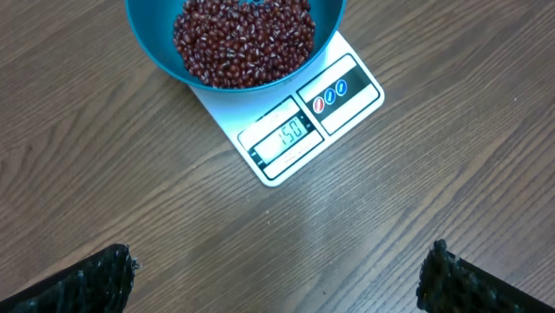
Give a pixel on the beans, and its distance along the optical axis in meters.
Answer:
(243, 31), 0.270 meters

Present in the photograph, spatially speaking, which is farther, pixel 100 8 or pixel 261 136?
pixel 100 8

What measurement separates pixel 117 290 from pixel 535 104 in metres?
0.406

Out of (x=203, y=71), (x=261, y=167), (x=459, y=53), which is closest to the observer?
(x=203, y=71)

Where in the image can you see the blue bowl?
(329, 22)

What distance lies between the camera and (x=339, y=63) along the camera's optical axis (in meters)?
0.303

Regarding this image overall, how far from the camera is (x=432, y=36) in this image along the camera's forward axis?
328 mm

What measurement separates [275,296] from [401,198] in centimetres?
16.0

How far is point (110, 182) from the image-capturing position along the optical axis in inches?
12.41

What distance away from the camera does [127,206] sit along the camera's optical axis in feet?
1.024

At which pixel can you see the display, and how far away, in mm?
[285, 134], 301 mm

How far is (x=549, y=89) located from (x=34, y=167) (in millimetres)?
551

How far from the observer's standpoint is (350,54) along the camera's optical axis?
0.305 metres

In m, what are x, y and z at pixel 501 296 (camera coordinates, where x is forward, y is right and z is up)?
(0.064, 0.048, -0.030)

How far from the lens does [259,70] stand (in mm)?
261

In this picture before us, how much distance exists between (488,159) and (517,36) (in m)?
0.143

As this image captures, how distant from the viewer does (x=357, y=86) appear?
0.304 metres

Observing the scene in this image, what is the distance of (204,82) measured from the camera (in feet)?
0.880

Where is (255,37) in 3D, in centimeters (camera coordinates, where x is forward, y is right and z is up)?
(26.6, -1.9, 10.4)

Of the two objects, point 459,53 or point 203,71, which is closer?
point 203,71
